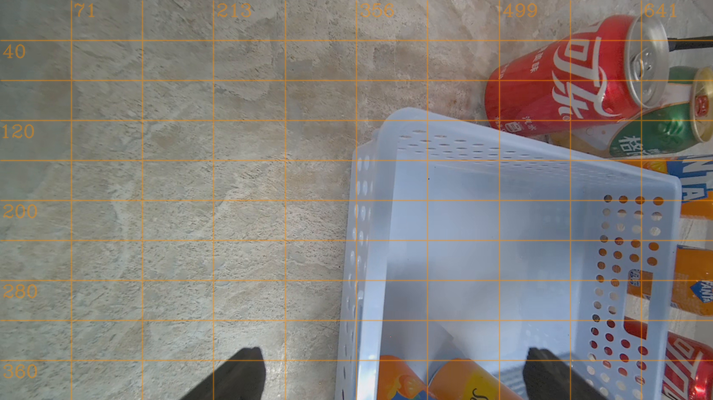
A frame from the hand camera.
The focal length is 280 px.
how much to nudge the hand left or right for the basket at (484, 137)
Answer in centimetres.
Right 5.0 cm.
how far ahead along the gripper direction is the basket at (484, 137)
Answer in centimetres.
About 9.4 cm.
